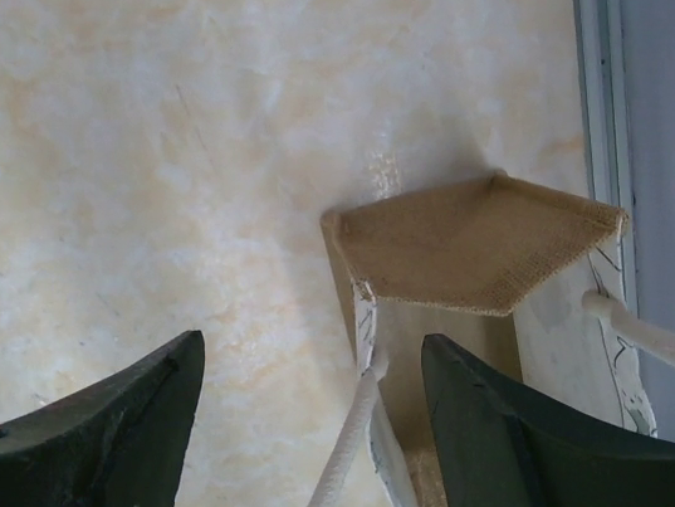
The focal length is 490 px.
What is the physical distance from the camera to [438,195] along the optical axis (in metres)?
0.36

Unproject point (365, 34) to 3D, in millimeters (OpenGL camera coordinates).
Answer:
(19, 148, -335)

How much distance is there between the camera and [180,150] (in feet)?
1.12

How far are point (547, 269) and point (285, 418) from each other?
0.837 ft

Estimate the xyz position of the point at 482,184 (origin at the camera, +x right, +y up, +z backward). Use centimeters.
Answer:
(10.6, 5.1, -36.7)

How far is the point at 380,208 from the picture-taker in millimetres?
364

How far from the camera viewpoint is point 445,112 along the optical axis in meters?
0.35

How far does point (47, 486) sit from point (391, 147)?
1.061 ft

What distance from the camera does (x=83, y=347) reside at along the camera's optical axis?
37.1cm

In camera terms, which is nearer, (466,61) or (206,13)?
(206,13)

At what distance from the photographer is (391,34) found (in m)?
0.34

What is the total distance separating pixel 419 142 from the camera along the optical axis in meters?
0.36

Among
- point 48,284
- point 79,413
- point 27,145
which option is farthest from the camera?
point 48,284

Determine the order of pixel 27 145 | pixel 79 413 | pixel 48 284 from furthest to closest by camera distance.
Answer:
1. pixel 48 284
2. pixel 27 145
3. pixel 79 413

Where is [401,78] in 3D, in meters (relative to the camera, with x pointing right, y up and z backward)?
(0.044, 0.121, -0.345)

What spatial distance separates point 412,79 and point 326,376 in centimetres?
23.4

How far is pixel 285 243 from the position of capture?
0.37m

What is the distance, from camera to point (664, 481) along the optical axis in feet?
0.15

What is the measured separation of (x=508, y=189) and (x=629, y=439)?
0.29 meters

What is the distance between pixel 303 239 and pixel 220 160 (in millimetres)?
82

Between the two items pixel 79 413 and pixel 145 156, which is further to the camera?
pixel 145 156

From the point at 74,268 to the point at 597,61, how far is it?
1.330ft

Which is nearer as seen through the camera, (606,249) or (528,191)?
(606,249)
